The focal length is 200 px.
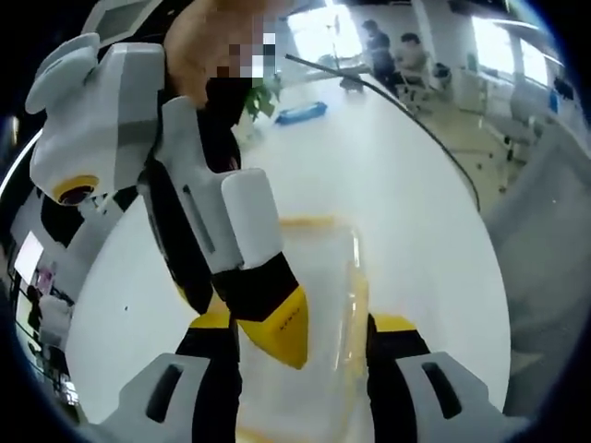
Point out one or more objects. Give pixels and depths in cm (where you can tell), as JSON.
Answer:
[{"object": "round white table", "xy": [407, 194], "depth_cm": 24.7}, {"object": "small green plant", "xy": [263, 97], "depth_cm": 56.6}, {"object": "clear plastic food container", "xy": [319, 277]}, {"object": "black cable", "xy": [416, 120]}]

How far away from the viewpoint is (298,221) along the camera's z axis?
27.6 centimetres

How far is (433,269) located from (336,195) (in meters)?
0.173

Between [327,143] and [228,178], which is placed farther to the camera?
[327,143]

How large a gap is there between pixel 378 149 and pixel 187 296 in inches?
14.91

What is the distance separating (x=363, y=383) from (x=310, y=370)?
5.0 cm

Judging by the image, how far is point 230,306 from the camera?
2.52 inches

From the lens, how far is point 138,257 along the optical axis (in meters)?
0.357

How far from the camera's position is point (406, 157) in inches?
12.00

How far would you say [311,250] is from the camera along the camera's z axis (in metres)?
0.234

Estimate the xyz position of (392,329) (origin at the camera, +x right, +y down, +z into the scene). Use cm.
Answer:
(4.4, 5.2, 7.6)

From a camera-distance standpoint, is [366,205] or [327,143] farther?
[327,143]

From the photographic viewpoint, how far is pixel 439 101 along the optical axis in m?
2.192

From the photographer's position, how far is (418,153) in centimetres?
30.3

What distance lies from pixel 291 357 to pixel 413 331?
0.057 metres

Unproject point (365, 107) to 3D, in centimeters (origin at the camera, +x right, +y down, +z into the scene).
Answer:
(21.1, -37.6, 54.5)

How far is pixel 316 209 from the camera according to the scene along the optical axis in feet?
0.922

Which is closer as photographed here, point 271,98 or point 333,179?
point 333,179
